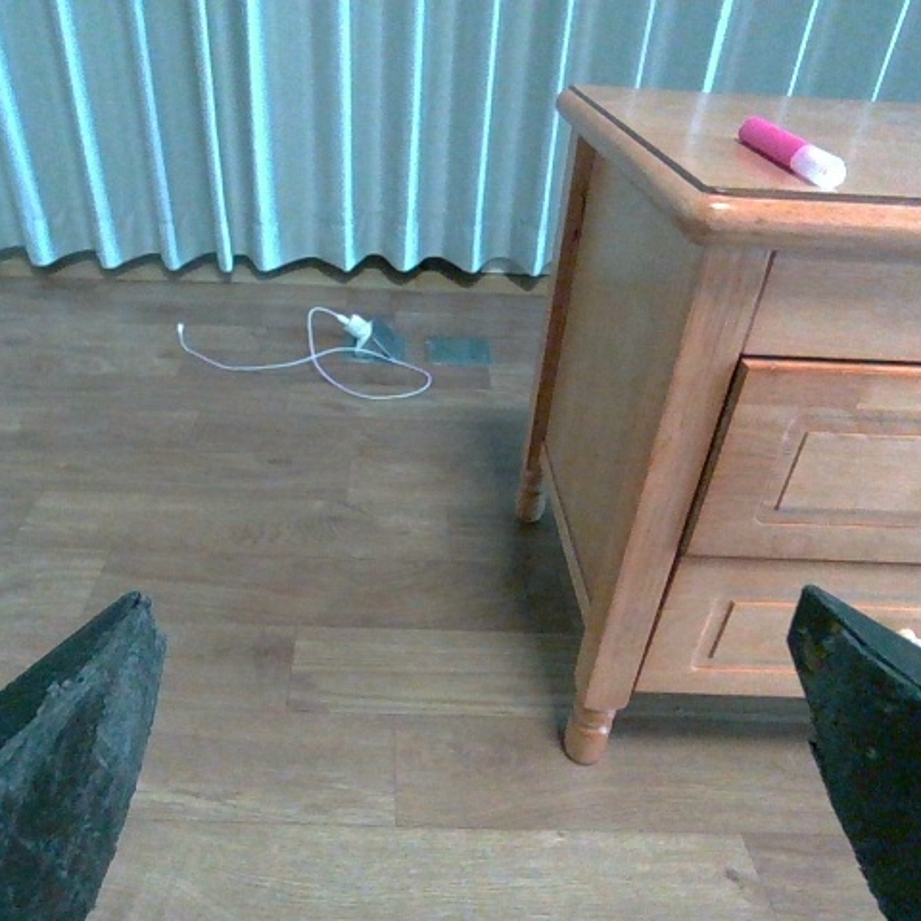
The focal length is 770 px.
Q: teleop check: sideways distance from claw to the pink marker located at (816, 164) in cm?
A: right: 22.6 centimeters
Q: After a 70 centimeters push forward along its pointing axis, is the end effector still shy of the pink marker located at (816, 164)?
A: no
